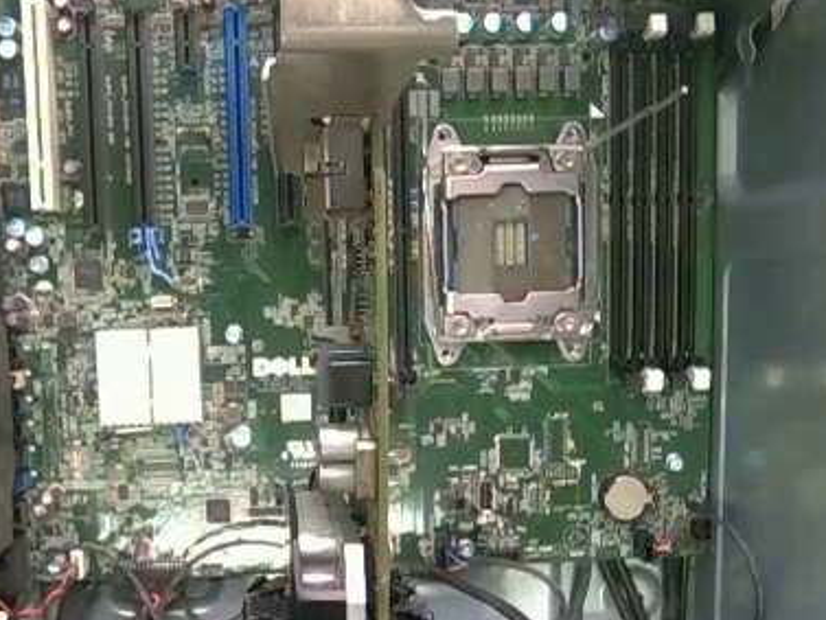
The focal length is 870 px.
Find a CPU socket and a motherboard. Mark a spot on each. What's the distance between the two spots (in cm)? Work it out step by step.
CPU socket: pixel (509, 209), depth ≈ 37.1 cm
Motherboard: pixel (189, 301), depth ≈ 37.3 cm
Offset across the image ≈ 14.3 cm
Depth offset = 37.3 − 37.1 = 0.2 cm
Straight-line distance = √(offset across the image² + depth offset²) = √(14.3² + 0.2²) = 14.3 cm
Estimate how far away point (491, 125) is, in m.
0.369
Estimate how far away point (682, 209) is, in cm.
37.3
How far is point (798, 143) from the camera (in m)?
0.320
